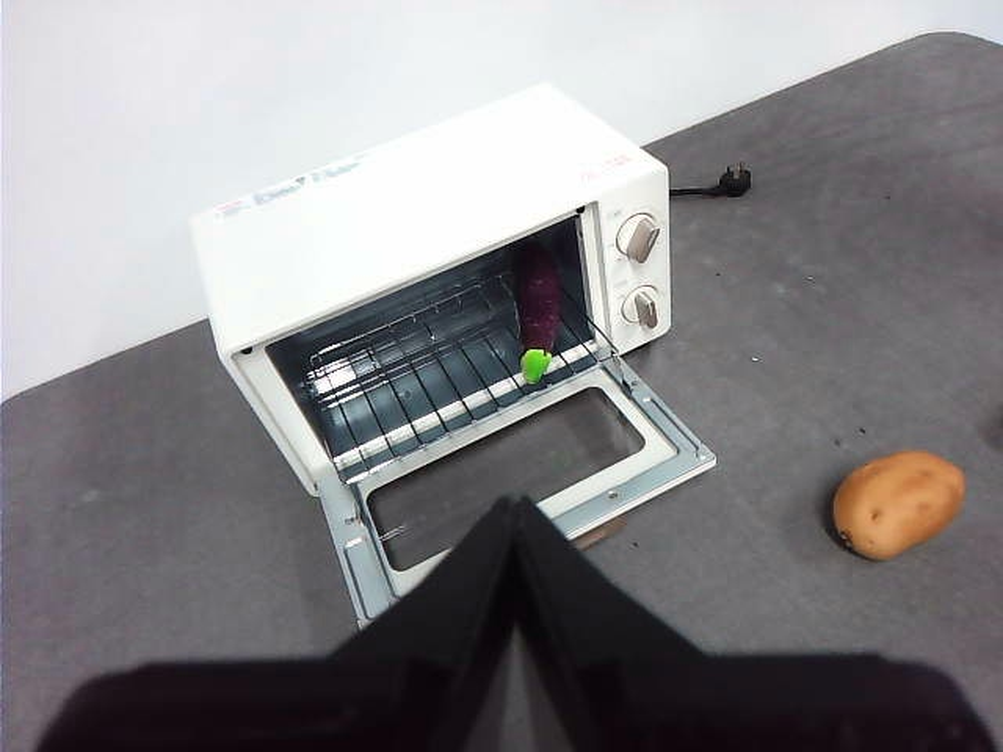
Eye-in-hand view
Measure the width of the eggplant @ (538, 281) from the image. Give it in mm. Just about 36 millimetres.
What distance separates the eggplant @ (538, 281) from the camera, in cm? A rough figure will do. Around 61 centimetres.
